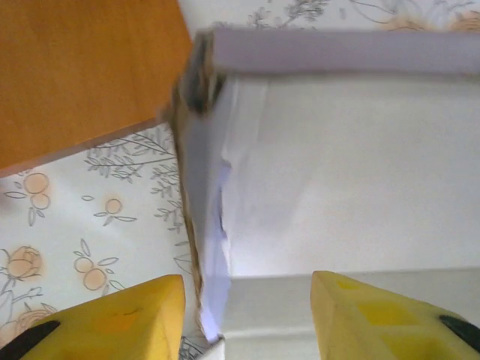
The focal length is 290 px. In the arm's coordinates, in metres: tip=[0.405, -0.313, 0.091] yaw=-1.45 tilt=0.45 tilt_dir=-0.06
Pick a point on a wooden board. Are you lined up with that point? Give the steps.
Wooden board: pixel (91, 67)
Spot straight below the gripper: (237, 243)
Error right in the image ≈ -0.069 m
Error up in the image ≈ 0.089 m
Image right, in the arm's axes = (cos(yaw), sin(yaw)) = (cos(-1.45), sin(-1.45)) = (0.121, -0.993)
Image up, in the arm's axes = (-sin(yaw), cos(yaw)) = (0.993, 0.121)
Move = error right × image right + error up × image up = -0.069 × (0.121, -0.993) + 0.089 × (0.993, 0.121) = (0.080, 0.079) m
Goal = tip + move = (0.405, -0.313) + (0.080, 0.079) = (0.485, -0.234) m
Length of the move = √(0.080² + 0.079²) = 0.112 m
Lined up (within 0.02 m)? 0.112 ≥ 0.02, so no
